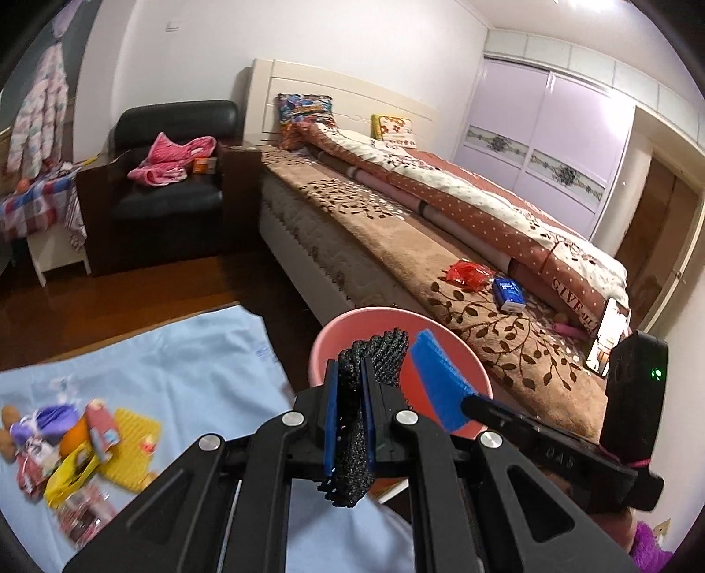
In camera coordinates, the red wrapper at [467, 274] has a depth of 20in.
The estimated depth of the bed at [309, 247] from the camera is 35in.
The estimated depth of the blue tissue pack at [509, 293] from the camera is 19in.
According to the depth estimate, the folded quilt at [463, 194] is 26in from the camera.
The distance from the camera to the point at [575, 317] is 18in.
